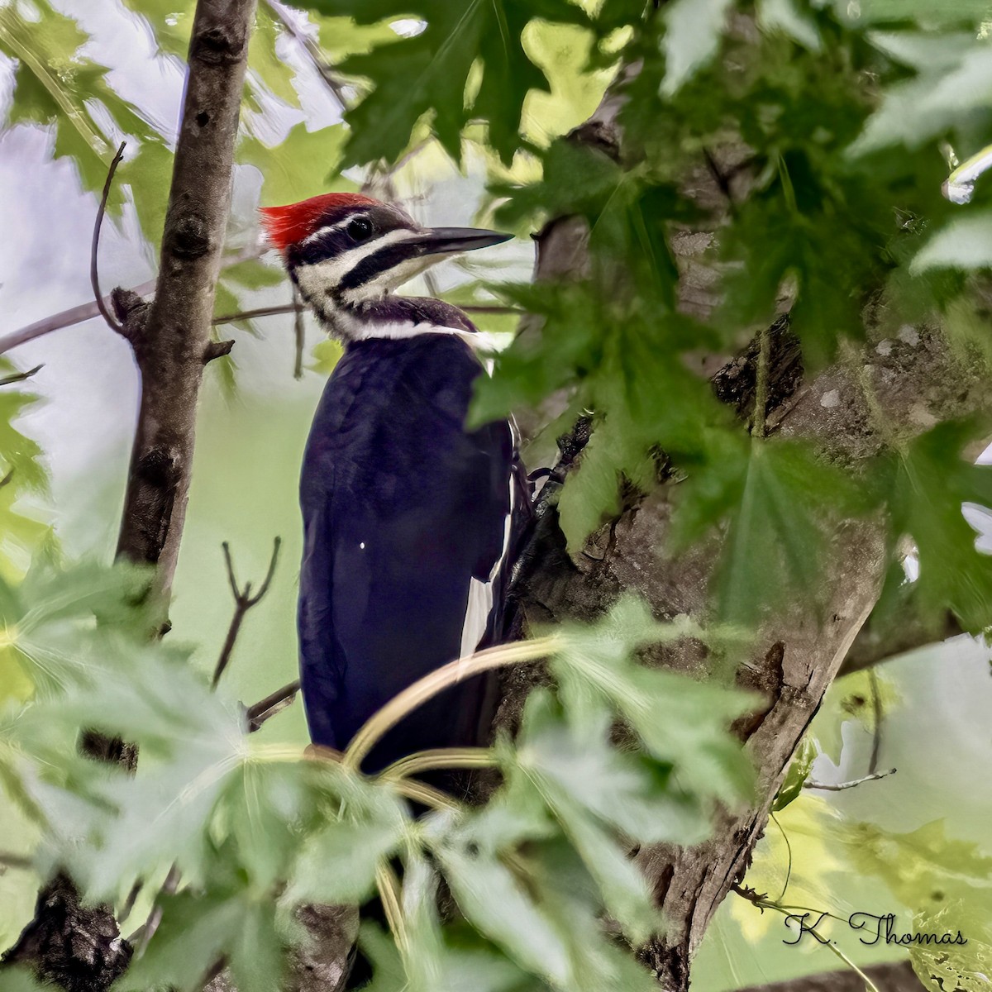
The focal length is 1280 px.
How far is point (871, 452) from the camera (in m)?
0.569
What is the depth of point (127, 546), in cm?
65.1
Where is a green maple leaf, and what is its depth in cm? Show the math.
Pixel: (655, 699)
Opposite edges: (564, 626), (750, 787)
Size in the image = √((750 − 564)² + (787 − 626)²) = 246 px
Real size ≈ 10.4 cm
Depth = focal length × real size ÷ size in the image = 1280 × 10.4 ÷ 246 = 54.1 cm
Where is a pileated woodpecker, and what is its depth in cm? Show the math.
Pixel: (397, 479)
Opposite edges: (377, 202), (412, 749)
Size in the image = √((412 − 377)² + (749 − 202)²) = 548 px
Real size ≈ 28.8 cm
Depth = focal length × real size ÷ size in the image = 1280 × 28.8 ÷ 548 = 67.3 cm
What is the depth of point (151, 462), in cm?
66.2
